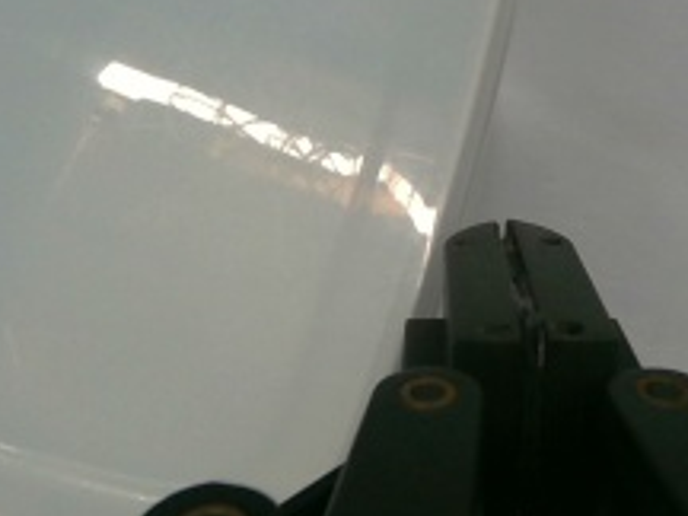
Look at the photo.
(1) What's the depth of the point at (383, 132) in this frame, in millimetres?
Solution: Approximately 175 millimetres.
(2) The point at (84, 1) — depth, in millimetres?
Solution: Approximately 205 millimetres.
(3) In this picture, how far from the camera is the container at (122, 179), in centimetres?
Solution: Approximately 18.9 centimetres.
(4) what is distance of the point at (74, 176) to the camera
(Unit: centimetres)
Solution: Approximately 19.3 centimetres.
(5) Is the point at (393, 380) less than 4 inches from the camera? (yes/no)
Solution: Yes.
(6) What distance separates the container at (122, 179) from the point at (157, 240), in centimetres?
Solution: Approximately 2.0 centimetres.
